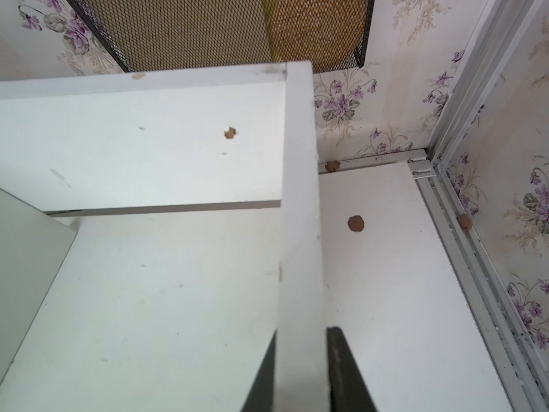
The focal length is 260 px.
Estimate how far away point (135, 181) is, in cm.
15.4
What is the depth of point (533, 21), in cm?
33.9
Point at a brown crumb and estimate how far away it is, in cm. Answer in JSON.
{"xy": [356, 223], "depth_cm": 46.6}
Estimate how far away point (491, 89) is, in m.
0.420
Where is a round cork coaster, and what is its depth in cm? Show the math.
Location: (318, 20)
Edge pixels: (278, 1), (362, 34)
Size in the image = sqrt((362 - 278)**2 + (34 - 1)**2) = 90 px
Actual size ~ 9.2 cm
Distance = focal length * actual size / size in the image = 260 * 9.2 / 90 = 26.6 cm
